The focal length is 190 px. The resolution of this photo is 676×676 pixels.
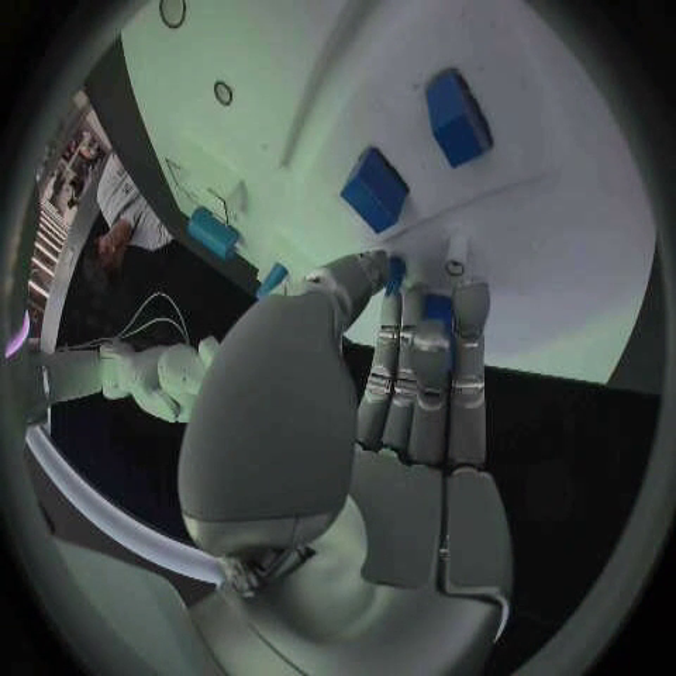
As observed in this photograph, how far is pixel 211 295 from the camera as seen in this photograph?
0.542m

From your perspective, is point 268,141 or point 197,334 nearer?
point 268,141

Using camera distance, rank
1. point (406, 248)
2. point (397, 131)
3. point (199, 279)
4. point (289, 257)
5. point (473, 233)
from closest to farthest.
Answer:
point (397, 131), point (473, 233), point (406, 248), point (289, 257), point (199, 279)

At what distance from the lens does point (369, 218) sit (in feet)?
0.219

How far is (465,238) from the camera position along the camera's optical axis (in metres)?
0.074

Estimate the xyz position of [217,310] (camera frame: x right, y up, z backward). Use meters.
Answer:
(-0.410, 0.074, -0.558)

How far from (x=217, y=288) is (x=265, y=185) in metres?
0.574

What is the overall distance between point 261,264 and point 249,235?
2.23 inches

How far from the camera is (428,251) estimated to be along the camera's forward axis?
9.5cm

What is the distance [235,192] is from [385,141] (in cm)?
12.1

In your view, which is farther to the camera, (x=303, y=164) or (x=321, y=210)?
(x=321, y=210)

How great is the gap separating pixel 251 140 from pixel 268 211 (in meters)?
0.061

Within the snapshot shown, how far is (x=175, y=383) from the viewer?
24.8cm

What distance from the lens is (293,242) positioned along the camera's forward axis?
158mm

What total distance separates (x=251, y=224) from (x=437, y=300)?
0.589 ft

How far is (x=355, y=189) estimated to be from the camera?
0.059 meters

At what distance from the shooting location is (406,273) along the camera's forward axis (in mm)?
119

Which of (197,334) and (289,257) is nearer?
(289,257)

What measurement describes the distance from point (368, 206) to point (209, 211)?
21.7 cm

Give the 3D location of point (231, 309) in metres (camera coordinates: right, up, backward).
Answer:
(-0.375, 0.080, -0.595)

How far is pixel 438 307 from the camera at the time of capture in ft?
0.396

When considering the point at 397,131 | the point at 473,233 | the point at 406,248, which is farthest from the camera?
the point at 406,248

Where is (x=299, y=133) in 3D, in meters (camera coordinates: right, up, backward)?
(-0.018, 0.074, -0.066)
